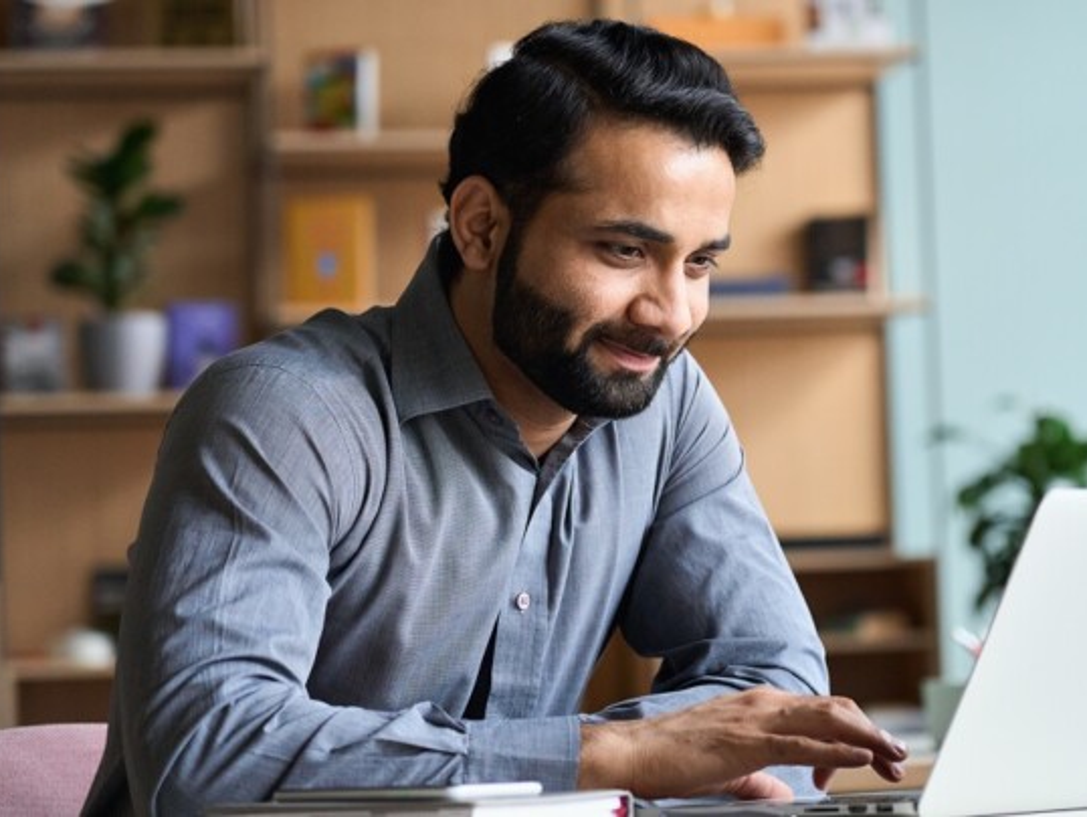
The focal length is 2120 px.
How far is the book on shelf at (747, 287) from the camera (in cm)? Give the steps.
Edge pixels: (710, 287), (794, 284)
Physical span ≈ 19.9 cm
Apparent span = sqrt((794 - 710)^2 + (287 - 284)^2) = 84 px
Depth = focal length * physical span / apparent span = 2120 * 19.9 / 84 = 502.2 cm
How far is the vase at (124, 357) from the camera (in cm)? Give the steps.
Edge pixels: (82, 350), (167, 350)
Physical span ≈ 19.7 cm
Apparent span = 167 - 82 = 85 px
Depth = focal length * physical span / apparent span = 2120 * 19.7 / 85 = 491.3 cm
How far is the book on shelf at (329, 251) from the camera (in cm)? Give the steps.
Edge pixels: (327, 195), (327, 307)
Physical span ≈ 26.3 cm
Apparent span = 307 - 195 = 112 px
Depth = focal length * physical span / apparent span = 2120 * 26.3 / 112 = 497.8 cm
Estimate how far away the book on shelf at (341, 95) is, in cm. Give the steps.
Edge pixels: (341, 48), (341, 130)
Physical span ≈ 19.3 cm
Apparent span = 130 - 48 = 82 px
Depth = focal length * physical span / apparent span = 2120 * 19.3 / 82 = 499.0 cm
